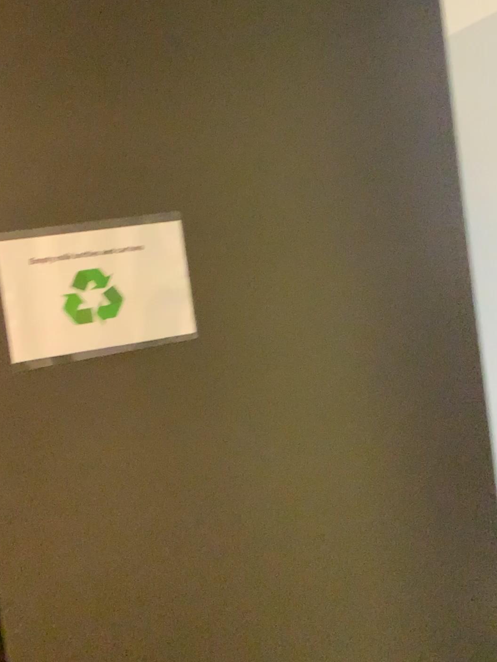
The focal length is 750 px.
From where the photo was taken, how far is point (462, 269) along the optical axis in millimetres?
1026

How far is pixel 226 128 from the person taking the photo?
35.0 inches

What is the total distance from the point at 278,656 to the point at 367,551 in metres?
0.17

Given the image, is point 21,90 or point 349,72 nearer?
point 21,90

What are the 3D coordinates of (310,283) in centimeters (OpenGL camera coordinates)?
(8, 6, -94)

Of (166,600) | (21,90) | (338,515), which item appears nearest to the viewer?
(21,90)

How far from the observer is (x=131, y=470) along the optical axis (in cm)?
87

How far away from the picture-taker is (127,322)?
33.8 inches

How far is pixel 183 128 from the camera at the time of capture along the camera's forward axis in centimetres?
87

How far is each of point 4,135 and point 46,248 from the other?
13cm

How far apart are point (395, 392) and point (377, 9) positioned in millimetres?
500

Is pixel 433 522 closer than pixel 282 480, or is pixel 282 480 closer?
pixel 282 480

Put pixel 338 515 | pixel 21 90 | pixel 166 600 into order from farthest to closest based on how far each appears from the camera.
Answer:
pixel 338 515 → pixel 166 600 → pixel 21 90

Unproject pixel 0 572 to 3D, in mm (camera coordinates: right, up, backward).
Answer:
(-271, -263, -826)

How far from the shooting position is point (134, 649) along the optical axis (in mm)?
886

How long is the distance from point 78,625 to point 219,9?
734 mm

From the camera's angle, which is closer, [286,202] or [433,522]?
[286,202]

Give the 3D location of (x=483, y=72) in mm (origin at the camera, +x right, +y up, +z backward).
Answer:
(545, 600, -1722)

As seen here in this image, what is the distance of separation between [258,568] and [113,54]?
637 millimetres

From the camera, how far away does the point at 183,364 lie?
89 cm

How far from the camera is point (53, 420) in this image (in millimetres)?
837

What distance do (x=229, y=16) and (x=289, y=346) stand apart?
1.34 ft

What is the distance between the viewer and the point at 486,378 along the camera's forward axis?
176cm
